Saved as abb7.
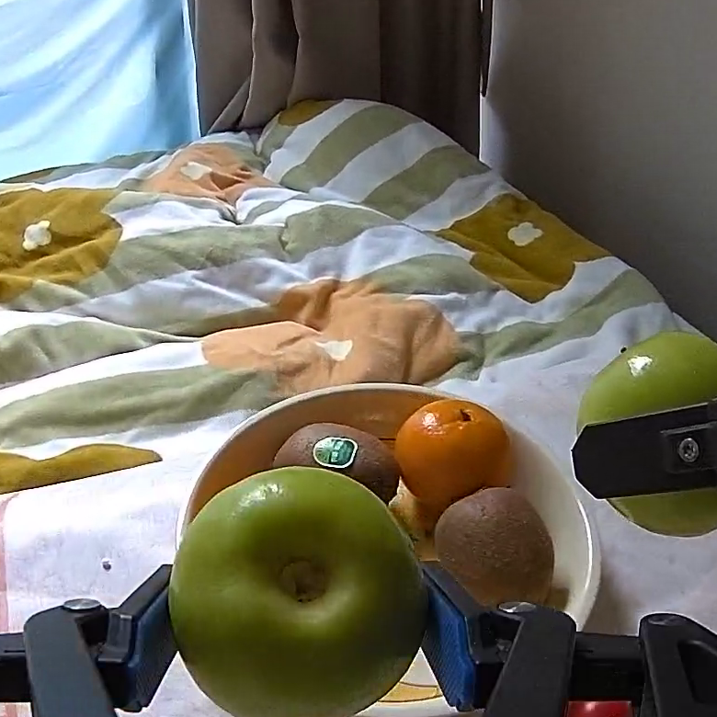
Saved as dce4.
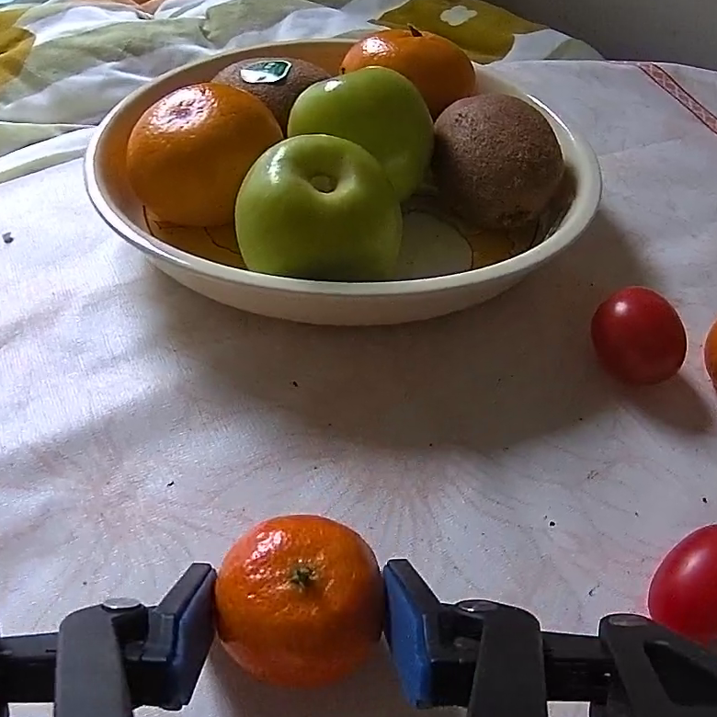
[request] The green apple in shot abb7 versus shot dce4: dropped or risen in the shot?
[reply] dropped
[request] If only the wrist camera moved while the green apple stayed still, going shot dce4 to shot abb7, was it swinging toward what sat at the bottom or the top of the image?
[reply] the top
